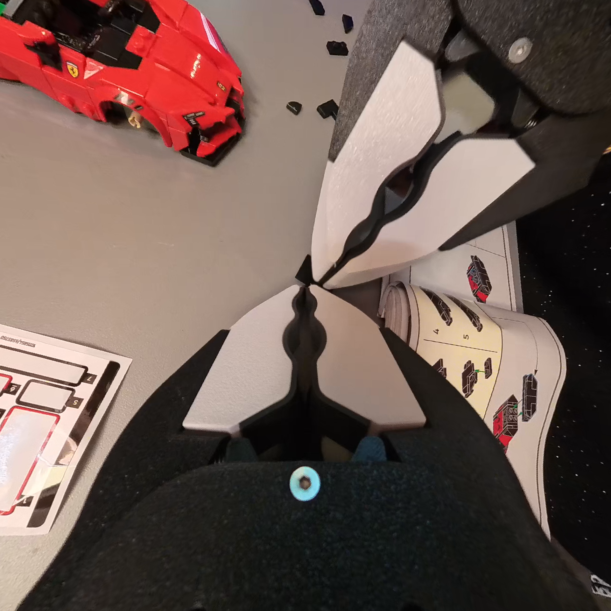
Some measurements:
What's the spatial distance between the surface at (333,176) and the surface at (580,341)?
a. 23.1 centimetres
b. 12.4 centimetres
a. 23.1 centimetres
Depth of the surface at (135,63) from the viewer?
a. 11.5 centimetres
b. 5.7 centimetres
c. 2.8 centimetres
a. 11.5 centimetres
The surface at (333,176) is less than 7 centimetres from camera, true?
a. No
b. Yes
a. No
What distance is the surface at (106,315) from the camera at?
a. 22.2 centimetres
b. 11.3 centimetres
b. 11.3 centimetres
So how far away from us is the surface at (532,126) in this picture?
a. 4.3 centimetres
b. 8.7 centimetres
b. 8.7 centimetres
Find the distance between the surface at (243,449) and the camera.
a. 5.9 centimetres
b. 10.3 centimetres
a. 5.9 centimetres
